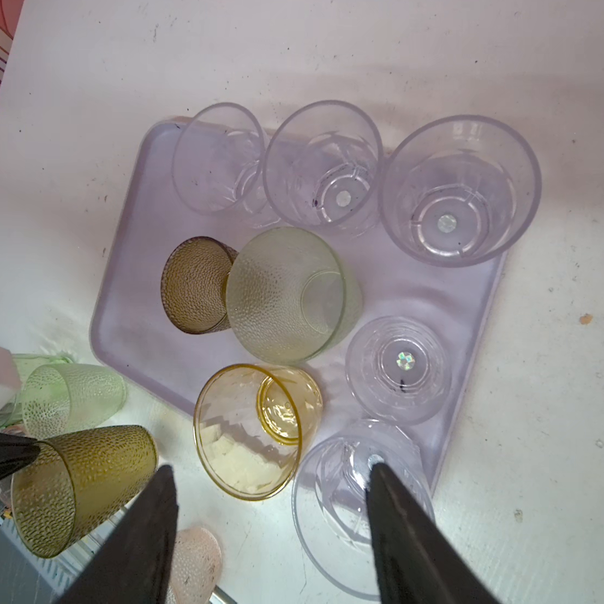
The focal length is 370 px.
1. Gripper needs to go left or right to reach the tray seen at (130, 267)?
Should be left.
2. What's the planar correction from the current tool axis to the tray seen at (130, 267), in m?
Move 0.153 m left and 0.096 m down.
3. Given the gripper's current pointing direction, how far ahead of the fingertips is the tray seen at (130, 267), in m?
0.325 m along the approach axis.
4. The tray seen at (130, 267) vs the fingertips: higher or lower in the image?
The tray seen at (130, 267) is higher in the image.
